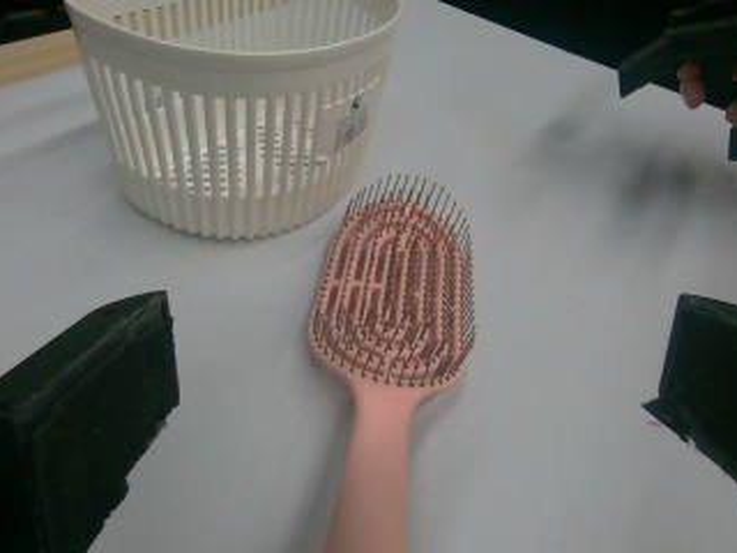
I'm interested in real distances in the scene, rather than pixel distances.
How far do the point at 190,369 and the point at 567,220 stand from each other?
0.255m

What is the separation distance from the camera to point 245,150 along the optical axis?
0.734 feet

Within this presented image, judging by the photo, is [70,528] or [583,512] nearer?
[70,528]

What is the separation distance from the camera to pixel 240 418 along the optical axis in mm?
199

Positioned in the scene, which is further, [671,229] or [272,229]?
[671,229]

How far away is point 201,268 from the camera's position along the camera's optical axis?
0.248m

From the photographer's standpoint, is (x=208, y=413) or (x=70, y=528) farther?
(x=208, y=413)

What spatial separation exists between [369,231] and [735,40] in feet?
0.889

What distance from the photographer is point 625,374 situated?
0.249m

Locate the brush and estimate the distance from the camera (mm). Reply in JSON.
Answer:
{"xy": [392, 286], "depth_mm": 247}

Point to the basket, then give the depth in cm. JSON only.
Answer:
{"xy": [231, 139], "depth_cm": 21.1}

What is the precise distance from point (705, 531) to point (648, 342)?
97 mm

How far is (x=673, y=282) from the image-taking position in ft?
1.004

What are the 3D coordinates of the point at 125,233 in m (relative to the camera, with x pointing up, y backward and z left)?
(0.022, -0.255, 0.124)

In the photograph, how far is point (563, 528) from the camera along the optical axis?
190 millimetres

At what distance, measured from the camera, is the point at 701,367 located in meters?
0.078

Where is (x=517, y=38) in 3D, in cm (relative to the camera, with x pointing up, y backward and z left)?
(27.3, -56.7, -17.0)

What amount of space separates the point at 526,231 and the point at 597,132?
17.9 cm

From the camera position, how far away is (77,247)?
0.800ft
